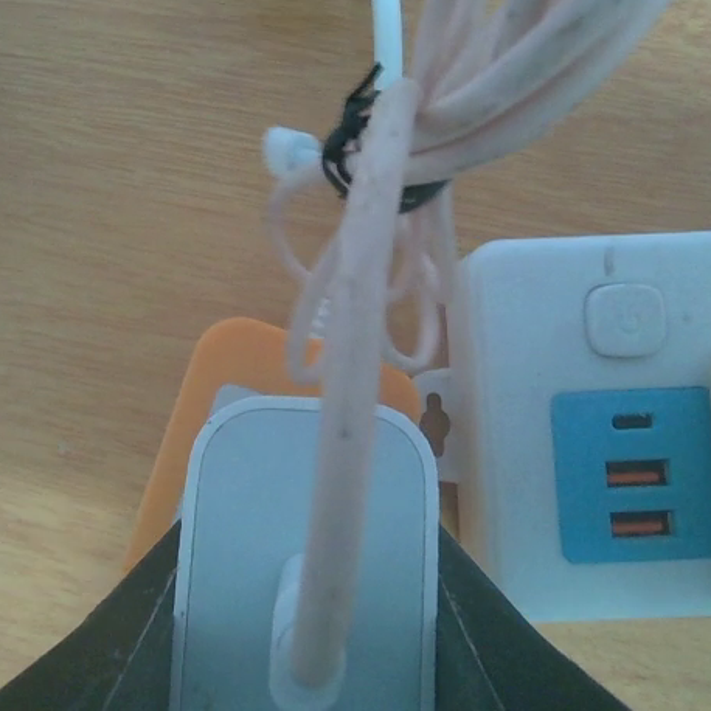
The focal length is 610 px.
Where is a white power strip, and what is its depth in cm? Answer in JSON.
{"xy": [586, 416], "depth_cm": 12.2}
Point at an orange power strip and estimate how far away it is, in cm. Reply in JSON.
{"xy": [159, 478], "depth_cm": 12.3}
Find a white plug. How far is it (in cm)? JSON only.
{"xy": [306, 509], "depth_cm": 7.2}
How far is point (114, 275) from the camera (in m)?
0.160
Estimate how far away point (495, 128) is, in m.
0.062
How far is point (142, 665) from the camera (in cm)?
6.3
